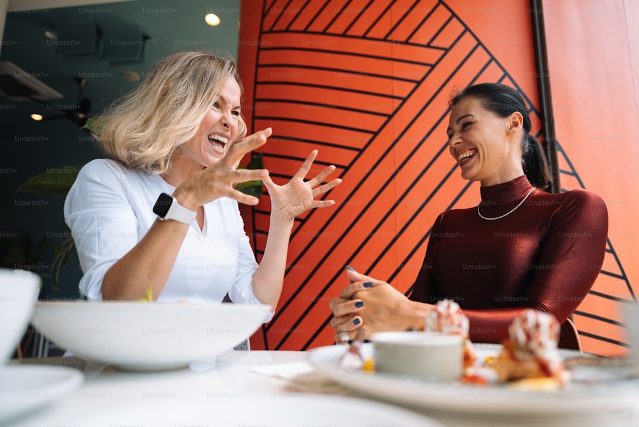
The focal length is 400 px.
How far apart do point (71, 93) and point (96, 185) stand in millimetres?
4643

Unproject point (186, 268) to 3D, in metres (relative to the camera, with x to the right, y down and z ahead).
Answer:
(-0.43, 0.18, 1.31)

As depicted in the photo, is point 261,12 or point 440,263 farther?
point 261,12

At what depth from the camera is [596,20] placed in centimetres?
266

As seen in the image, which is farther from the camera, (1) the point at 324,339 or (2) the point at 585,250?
(1) the point at 324,339

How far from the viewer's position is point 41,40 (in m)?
4.39

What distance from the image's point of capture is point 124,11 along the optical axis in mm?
3939

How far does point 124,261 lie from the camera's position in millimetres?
1059

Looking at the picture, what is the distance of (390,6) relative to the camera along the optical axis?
282cm

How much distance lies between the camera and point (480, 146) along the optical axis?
1.69m

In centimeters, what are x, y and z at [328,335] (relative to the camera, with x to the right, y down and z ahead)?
(5, 78, 254)

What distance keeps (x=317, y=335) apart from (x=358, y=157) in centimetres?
119

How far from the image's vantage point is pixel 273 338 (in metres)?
2.62

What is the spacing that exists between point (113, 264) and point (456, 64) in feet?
8.13

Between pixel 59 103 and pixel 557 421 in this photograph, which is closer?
pixel 557 421

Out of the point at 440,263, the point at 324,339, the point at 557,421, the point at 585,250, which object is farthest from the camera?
the point at 324,339

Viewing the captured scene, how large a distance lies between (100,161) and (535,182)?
179 centimetres

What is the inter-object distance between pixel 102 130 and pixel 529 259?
5.47 feet

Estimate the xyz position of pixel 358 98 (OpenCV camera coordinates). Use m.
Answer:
(0.27, -0.79, 2.76)

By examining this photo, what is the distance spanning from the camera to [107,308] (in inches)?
18.9

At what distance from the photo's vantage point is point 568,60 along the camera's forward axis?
2639 mm

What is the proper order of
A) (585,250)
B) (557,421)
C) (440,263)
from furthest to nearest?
(440,263), (585,250), (557,421)

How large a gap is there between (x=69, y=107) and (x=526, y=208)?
547cm
